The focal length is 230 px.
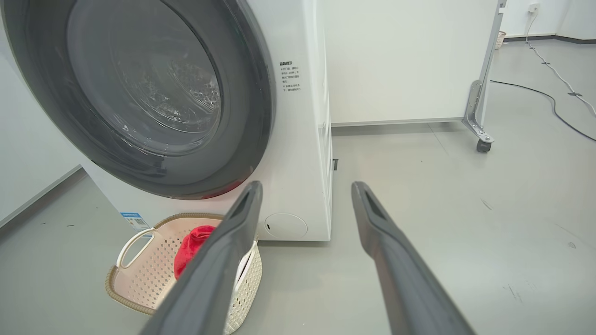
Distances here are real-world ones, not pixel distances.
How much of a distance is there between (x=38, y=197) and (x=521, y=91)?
95.36 inches

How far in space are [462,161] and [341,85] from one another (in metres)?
0.523

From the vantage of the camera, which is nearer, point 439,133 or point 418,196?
point 418,196

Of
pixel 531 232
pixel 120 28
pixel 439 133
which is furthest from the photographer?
pixel 439 133

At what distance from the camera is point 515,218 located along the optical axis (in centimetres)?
59.0

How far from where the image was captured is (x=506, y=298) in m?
0.442

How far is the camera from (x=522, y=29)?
2.122 m

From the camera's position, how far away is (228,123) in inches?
14.71

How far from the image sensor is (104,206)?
0.881 meters

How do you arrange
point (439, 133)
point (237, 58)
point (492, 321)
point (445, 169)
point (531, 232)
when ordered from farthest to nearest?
point (439, 133) → point (445, 169) → point (531, 232) → point (492, 321) → point (237, 58)

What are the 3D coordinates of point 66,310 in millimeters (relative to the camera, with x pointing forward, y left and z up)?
(546, 578, -321)

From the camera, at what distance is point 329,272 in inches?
21.42

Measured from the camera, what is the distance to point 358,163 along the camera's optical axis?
2.908ft

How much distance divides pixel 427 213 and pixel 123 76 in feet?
2.568

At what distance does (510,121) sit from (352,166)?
0.770 metres

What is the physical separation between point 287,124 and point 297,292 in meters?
0.368

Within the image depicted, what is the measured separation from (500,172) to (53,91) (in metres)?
1.168

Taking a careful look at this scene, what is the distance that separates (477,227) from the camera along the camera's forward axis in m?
0.586

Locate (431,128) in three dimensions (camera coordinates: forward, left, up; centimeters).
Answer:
(102.2, -60.1, 24.8)

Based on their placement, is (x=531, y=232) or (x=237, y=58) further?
(x=531, y=232)

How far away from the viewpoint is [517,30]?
2129 millimetres

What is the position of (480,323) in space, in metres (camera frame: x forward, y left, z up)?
(0.415, -0.345, -0.265)
